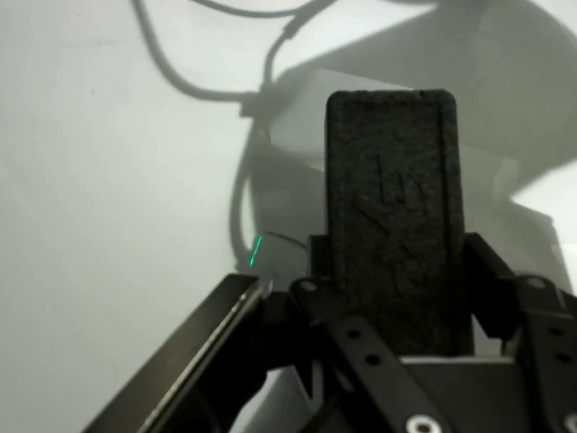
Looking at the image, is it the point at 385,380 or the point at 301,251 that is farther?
the point at 301,251

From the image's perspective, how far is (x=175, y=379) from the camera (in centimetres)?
8.9

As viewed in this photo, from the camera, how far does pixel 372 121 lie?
0.164m

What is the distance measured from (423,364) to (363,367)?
0.057 feet

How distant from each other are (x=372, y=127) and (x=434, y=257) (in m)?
0.053

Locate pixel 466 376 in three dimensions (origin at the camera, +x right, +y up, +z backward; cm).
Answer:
(3.7, -3.3, -8.9)

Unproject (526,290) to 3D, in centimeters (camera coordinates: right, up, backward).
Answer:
(6.6, -2.0, -11.7)

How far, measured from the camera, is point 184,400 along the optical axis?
3.31 inches

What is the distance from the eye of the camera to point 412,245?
0.152m

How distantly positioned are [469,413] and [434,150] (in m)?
0.103

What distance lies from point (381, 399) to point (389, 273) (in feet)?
0.268

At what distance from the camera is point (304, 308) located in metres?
0.112

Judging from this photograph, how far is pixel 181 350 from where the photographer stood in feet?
0.321

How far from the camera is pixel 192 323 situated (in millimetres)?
107

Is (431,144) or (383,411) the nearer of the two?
(383,411)

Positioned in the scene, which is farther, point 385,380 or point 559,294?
point 559,294

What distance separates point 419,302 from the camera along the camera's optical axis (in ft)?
0.485

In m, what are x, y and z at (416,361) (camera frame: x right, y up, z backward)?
(0.028, -0.032, -0.095)

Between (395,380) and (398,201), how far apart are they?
9.0 centimetres

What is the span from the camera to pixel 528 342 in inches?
3.51

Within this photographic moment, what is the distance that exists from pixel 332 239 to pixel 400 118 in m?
0.053

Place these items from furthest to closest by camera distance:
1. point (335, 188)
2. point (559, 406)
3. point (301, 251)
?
point (301, 251) > point (335, 188) > point (559, 406)

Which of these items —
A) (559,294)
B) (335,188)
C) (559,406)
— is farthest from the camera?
(335,188)
